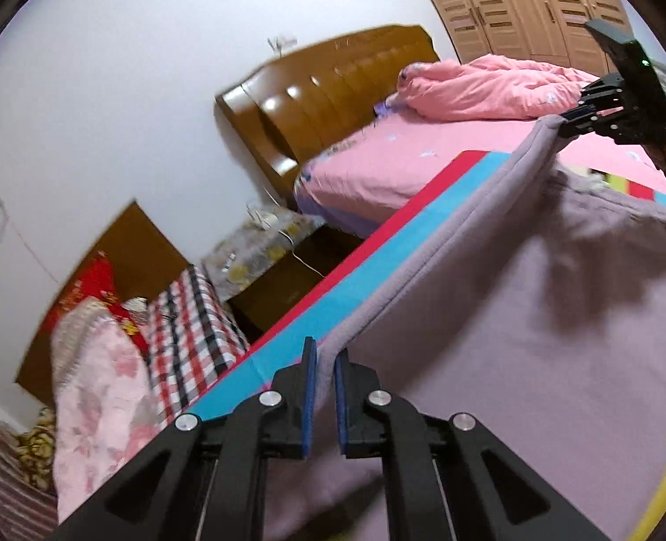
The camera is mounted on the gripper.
Q: does the pink bed near [416, 165] sit further than 100 cm away from the lens
A: No
Q: How far from the camera would you say the surface at [179, 356] is (cm)?
A: The range from the camera to the surface at [179, 356] is 77.1 cm.
Q: From this vantage point, how far off is the pants near [526, 320] (cm)?
A: The camera depth at the pants near [526, 320] is 14.0 cm.
Q: As seen in the photo, which lies farther from the camera: the striped mat near [372, 249] or the surface at [198, 293]?
A: Between the striped mat near [372, 249] and the surface at [198, 293], the more distant from the lens is the surface at [198, 293].
Q: Is the surface at [382, 54] less than 87 cm away from where the picture was taken?
A: No
Q: What's the length of the vector from the pants near [526, 320] to the striped mat near [372, 249] (cm)?
A: A straight line from the pants near [526, 320] to the striped mat near [372, 249] would be 30.0 cm long.
Q: How far is the pink bed near [416, 165] located from the surface at [520, 381] (cm)?
A: The distance from the pink bed near [416, 165] to the surface at [520, 381] is 77.5 cm.
